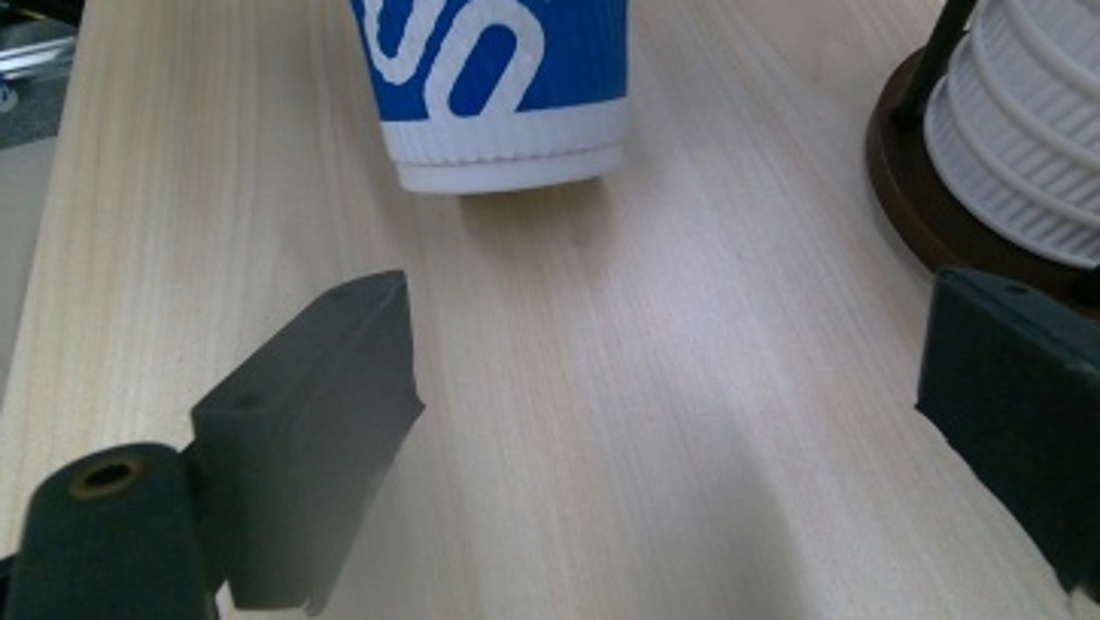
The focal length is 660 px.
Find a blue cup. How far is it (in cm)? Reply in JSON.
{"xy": [490, 44], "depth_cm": 13.4}
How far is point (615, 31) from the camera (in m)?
0.145
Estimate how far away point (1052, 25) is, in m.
0.132
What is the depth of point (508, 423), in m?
0.157
